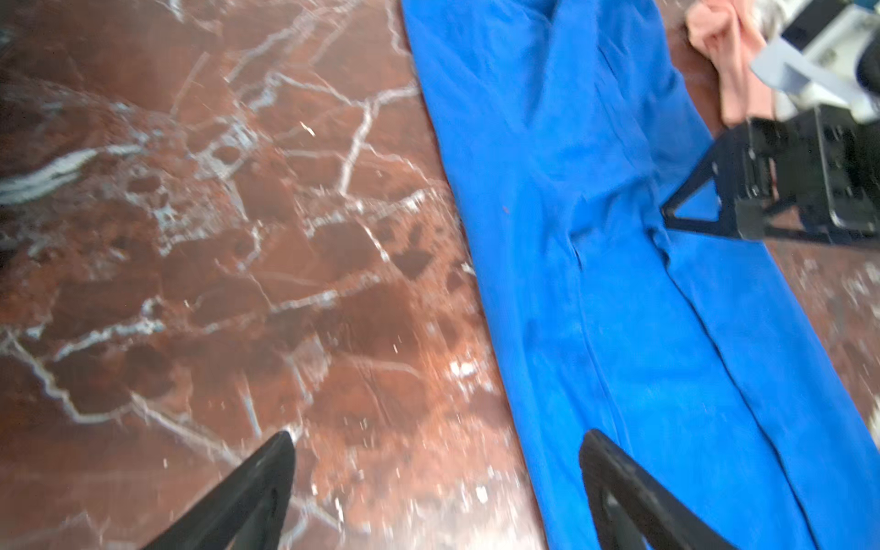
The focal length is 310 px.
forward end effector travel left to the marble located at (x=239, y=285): 11.8cm.
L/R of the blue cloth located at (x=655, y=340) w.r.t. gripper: Right.
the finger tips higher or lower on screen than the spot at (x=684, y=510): Higher.
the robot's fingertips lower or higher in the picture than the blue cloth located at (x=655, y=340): Lower.
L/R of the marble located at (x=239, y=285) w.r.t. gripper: Left.
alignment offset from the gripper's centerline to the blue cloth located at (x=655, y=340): Right by 17.0cm and down by 6.2cm.
